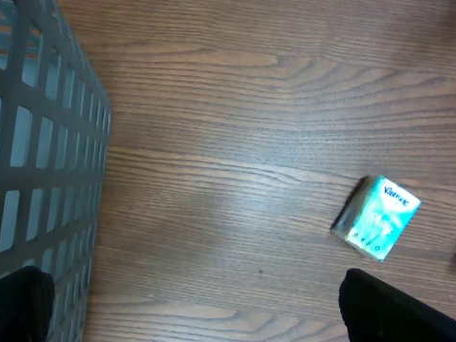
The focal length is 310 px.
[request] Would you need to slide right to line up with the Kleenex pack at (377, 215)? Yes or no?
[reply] Yes
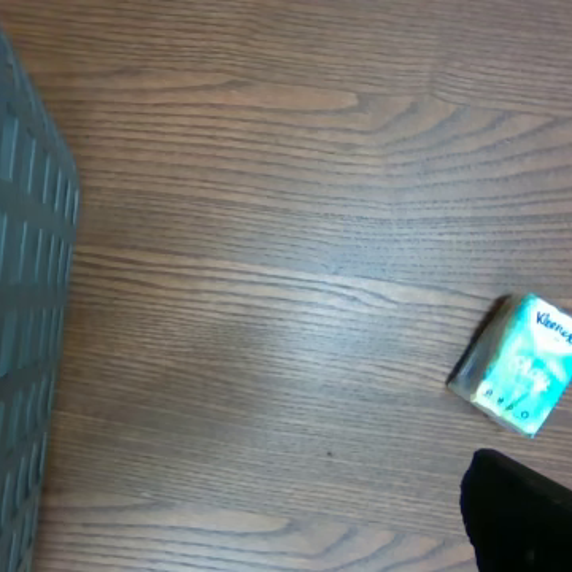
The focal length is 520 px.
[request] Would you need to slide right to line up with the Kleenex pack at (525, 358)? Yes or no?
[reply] Yes
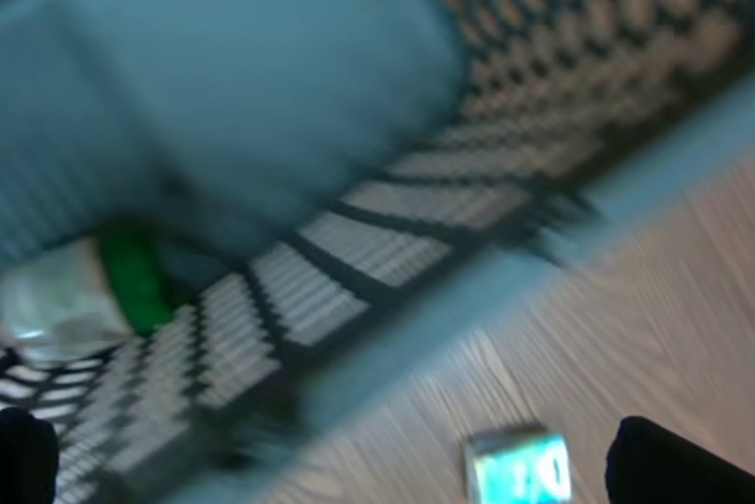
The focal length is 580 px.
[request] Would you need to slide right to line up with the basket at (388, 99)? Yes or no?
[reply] Yes
